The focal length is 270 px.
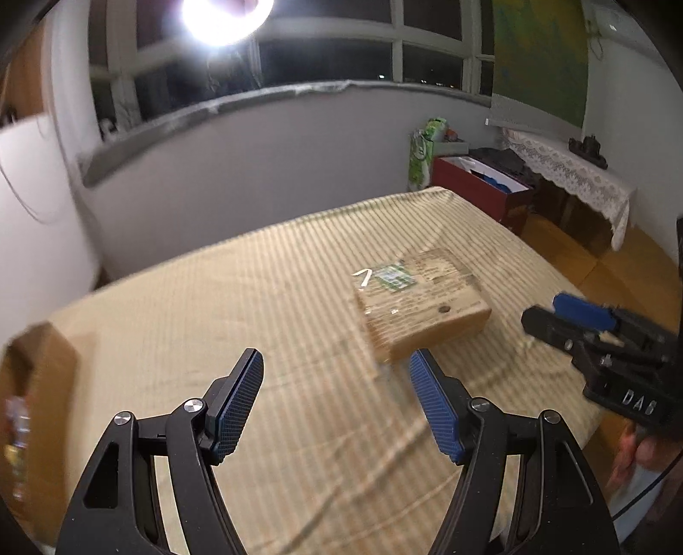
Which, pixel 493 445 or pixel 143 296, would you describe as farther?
pixel 143 296

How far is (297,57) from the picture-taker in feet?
3.42

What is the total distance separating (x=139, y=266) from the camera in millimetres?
659

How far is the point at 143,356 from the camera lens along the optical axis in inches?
7.89

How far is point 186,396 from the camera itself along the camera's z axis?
175 millimetres

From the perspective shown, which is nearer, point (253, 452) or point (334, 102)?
point (253, 452)

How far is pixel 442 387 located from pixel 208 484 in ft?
0.26

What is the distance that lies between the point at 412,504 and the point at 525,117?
1463 millimetres

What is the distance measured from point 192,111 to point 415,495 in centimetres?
79.4

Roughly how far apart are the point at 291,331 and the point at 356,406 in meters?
0.09

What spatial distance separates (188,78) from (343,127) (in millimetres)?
729

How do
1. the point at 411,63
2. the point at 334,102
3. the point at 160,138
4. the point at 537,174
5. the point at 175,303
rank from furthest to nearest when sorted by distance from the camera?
1. the point at 411,63
2. the point at 537,174
3. the point at 334,102
4. the point at 160,138
5. the point at 175,303

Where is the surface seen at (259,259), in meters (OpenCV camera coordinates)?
(-0.097, -0.022, 0.304)

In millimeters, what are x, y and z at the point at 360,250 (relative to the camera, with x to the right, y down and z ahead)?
(22, -32, 308)

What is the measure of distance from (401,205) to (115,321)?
16.77 inches

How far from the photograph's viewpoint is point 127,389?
171mm

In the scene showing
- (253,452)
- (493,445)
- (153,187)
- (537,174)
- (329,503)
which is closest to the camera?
(493,445)

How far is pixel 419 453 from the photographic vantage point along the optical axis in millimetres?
141

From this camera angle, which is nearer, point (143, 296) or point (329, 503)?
point (329, 503)

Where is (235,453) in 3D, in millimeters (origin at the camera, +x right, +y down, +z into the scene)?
(-74, 122, 143)

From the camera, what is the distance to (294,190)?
2.529ft

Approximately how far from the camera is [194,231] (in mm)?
698

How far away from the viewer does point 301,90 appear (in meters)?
0.58
